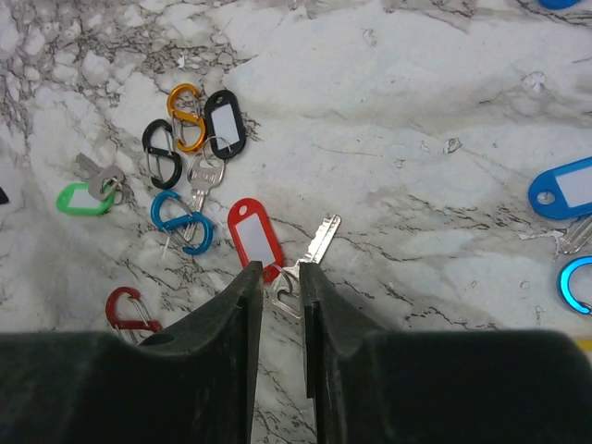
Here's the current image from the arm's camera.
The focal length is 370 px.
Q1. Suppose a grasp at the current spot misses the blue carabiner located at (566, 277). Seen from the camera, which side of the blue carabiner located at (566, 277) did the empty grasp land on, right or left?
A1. Left

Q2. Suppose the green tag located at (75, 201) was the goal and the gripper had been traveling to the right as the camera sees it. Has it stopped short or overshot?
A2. Overshot

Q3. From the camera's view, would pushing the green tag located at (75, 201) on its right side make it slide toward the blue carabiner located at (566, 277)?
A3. No

